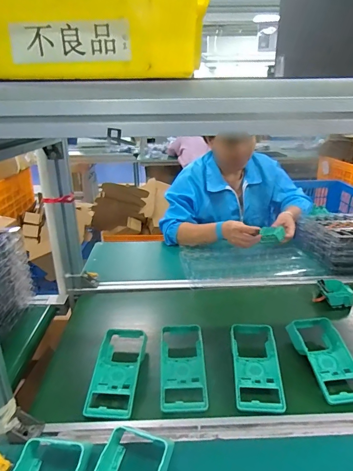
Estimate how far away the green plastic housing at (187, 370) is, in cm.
62.3
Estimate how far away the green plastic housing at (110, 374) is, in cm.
61.9
